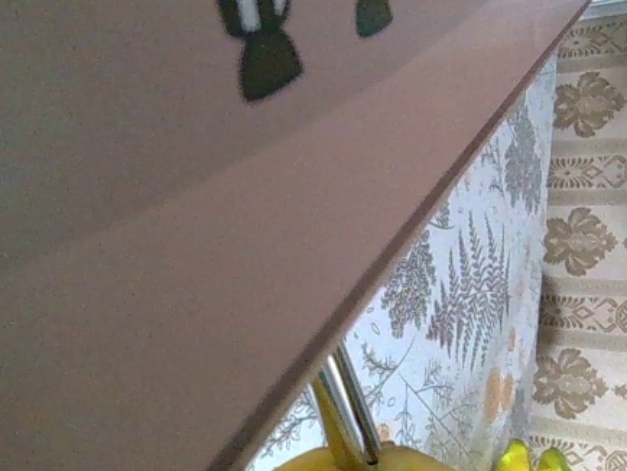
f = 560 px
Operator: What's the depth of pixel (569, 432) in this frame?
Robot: 20.2 inches
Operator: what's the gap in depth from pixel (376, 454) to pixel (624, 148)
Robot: 17.8 inches
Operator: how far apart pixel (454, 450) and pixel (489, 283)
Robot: 4.4 inches
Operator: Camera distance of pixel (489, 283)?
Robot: 14.3 inches
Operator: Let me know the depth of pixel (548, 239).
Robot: 22.0 inches
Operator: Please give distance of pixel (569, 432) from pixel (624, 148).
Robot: 11.2 inches
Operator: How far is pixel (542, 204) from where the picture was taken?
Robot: 19.5 inches
